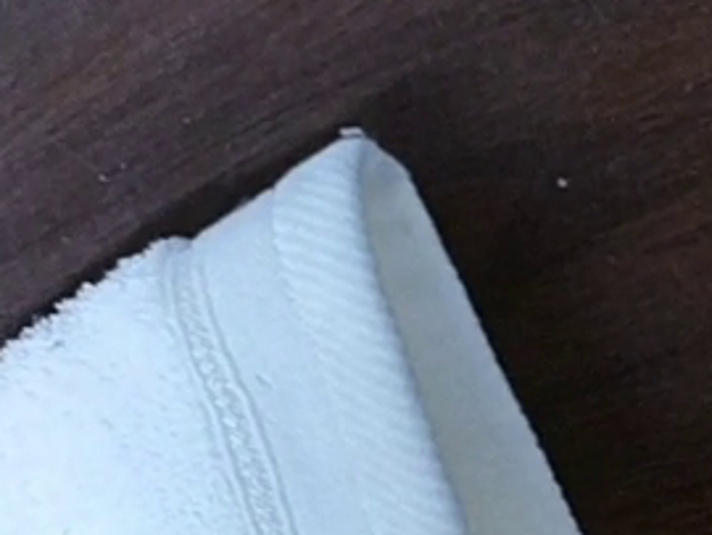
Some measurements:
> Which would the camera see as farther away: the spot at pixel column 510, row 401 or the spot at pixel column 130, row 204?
spot at pixel column 130, row 204
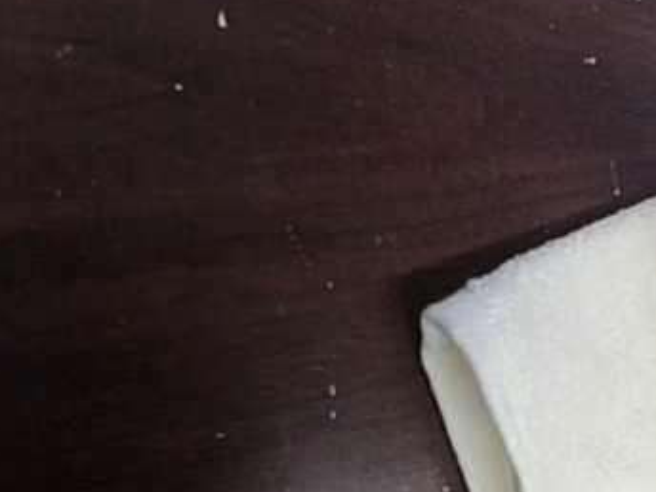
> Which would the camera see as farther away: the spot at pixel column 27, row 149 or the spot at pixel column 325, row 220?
spot at pixel column 325, row 220
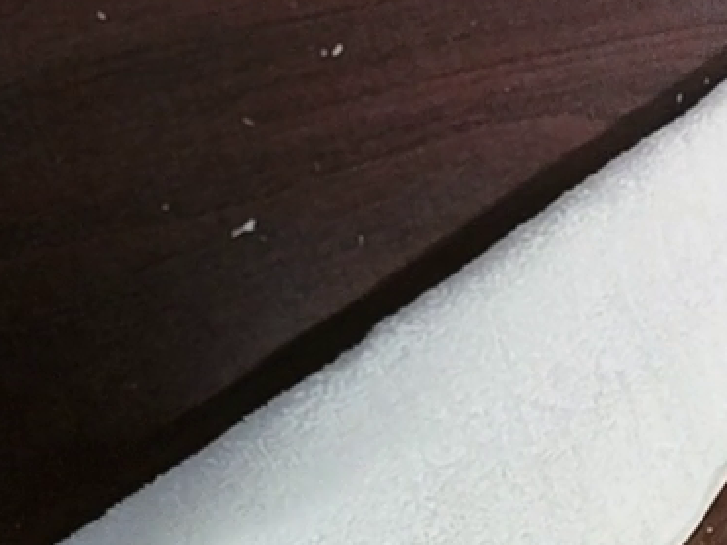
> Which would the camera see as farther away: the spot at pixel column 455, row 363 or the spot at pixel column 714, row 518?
spot at pixel column 714, row 518
